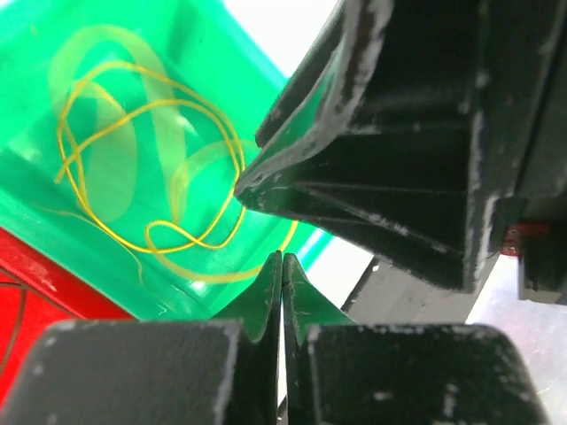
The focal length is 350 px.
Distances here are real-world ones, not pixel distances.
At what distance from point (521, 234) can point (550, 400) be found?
43.2cm

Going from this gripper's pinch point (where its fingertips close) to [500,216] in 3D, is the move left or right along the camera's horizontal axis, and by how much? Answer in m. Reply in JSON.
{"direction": "right", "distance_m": 0.051}

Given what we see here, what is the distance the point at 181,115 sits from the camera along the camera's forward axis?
208 millimetres

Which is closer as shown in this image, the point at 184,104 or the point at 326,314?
the point at 326,314

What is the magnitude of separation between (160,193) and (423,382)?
0.650ft

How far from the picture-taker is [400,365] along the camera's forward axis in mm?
32

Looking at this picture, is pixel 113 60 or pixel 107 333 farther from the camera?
pixel 113 60

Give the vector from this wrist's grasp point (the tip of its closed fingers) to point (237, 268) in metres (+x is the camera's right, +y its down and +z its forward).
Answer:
(-0.030, 0.018, 0.079)

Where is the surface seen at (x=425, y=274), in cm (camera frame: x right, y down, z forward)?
(4.0, 1.7, 9.9)

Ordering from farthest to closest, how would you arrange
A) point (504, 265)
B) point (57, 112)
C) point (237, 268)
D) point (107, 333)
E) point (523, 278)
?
point (504, 265), point (237, 268), point (57, 112), point (523, 278), point (107, 333)

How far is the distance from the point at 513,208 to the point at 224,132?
0.176 meters

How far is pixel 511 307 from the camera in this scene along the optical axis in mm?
347

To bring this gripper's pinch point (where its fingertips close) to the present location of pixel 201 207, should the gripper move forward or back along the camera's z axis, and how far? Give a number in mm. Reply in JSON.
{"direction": "forward", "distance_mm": 68}

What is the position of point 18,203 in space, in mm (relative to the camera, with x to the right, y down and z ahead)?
(-91, -4, 117)

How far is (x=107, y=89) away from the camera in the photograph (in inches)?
7.49

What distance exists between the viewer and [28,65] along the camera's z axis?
17.5cm

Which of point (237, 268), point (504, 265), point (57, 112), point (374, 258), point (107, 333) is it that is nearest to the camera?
point (107, 333)

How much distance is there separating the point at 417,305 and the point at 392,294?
0.029 metres

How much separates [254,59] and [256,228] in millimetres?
112

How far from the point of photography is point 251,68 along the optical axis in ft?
0.519

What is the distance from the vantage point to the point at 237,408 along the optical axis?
0.040 metres

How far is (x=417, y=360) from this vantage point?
32mm

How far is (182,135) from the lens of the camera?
20.9 centimetres

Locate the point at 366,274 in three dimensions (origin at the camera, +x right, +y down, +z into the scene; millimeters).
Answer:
(63, 47, 275)

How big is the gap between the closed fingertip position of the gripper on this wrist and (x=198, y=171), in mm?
95

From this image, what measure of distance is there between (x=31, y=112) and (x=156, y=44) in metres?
0.075

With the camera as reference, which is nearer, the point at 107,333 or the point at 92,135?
the point at 107,333
